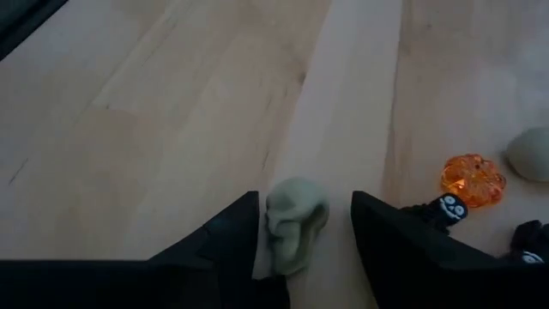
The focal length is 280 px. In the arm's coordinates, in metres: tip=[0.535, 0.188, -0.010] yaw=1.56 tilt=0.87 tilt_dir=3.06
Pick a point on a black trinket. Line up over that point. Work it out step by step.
Black trinket: at (446, 210)
Going straight down, the gripper lands at: (302, 204)
Gap right in the picture ~ 0.048 m
Gap up in the picture ~ -0.005 m
Picture right, in the arm's axes = (cos(yaw), sin(yaw)) = (cos(1.56), sin(1.56)) = (0.011, 1.000)
Picture up, in the arm's axes = (-sin(yaw), cos(yaw)) = (-1.000, 0.011)
Move = gap right * picture right + gap up * picture up = 0.048 * (0.011, 1.000) + (-0.005) * (-1.000, 0.011) = (0.006, 0.048) m
Target = tip + move = (0.535, 0.188) + (0.006, 0.048) = (0.541, 0.236) m
Length of the move = sqrt(0.006**2 + 0.048**2) = 0.048 m
Lined up already (within 0.02 m)? 0.048 >= 0.02, so no
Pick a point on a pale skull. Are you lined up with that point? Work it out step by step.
Pale skull: at (295, 224)
Going straight down, the gripper lands at: (302, 204)
Gap right in the picture ~ -0.005 m
Gap up in the picture ~ -0.010 m
Picture right, in the arm's axes = (cos(yaw), sin(yaw)) = (cos(1.56), sin(1.56)) = (0.011, 1.000)
Picture up, in the arm's axes = (-sin(yaw), cos(yaw)) = (-1.000, 0.011)
Move = gap right * picture right + gap up * picture up = -0.005 * (0.011, 1.000) + (-0.010) * (-1.000, 0.011) = (0.010, -0.005) m
Target = tip + move = (0.535, 0.188) + (0.010, -0.005) = (0.545, 0.183) m
Length of the move = sqrt(0.010**2 + (-0.005)**2) = 0.011 m
Lined up (within 0.02 m)? 0.011 < 0.02, so yes
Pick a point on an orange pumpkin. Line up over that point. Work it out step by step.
Orange pumpkin: at (473, 178)
Going straight down, the gripper lands at: (302, 204)
Gap right in the picture ~ 0.066 m
Gap up in the picture ~ 0.009 m
Picture right, in the arm's axes = (cos(yaw), sin(yaw)) = (cos(1.56), sin(1.56)) = (0.011, 1.000)
Picture up, in the arm's axes = (-sin(yaw), cos(yaw)) = (-1.000, 0.011)
Move = gap right * picture right + gap up * picture up = 0.066 * (0.011, 1.000) + 0.009 * (-1.000, 0.011) = (-0.008, 0.066) m
Target = tip + move = (0.535, 0.188) + (-0.008, 0.066) = (0.527, 0.254) m
Length of the move = sqrt((-0.008)**2 + 0.066**2) = 0.066 m
Lined up already (within 0.02 m)? 0.066 >= 0.02, so no
